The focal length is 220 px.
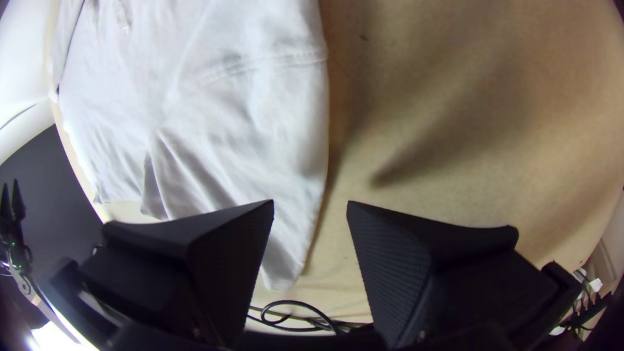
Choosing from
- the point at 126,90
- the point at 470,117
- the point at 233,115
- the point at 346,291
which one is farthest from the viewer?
the point at 346,291

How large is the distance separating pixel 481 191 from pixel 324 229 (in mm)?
102

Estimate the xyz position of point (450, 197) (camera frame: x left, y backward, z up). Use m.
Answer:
(-0.078, -0.105, -0.028)

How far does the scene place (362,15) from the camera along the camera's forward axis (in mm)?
80

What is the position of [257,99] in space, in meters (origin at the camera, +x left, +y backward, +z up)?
(0.027, -0.111, 0.025)

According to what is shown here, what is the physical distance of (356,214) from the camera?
0.092 meters

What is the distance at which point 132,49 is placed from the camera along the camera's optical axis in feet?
0.393

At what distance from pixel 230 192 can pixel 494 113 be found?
0.168 metres

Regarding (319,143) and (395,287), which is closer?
(395,287)

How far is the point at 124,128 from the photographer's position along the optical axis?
0.166m

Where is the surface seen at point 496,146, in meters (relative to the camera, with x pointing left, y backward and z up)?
(-0.095, -0.085, 0.001)

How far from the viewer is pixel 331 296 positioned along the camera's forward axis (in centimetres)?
18.8

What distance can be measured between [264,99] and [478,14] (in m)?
0.112

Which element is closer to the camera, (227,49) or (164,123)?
(227,49)

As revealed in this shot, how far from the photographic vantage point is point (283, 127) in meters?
0.114

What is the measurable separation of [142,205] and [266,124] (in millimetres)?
195

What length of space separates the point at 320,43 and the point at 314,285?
198mm

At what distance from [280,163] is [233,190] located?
0.049 metres

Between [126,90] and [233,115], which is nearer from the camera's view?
[233,115]

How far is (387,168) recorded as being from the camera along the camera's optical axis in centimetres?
10.9

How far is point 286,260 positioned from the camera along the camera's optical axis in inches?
6.50

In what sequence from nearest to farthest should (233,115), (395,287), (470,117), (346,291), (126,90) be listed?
(395,287), (470,117), (233,115), (126,90), (346,291)

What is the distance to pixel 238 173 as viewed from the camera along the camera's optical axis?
0.456 ft
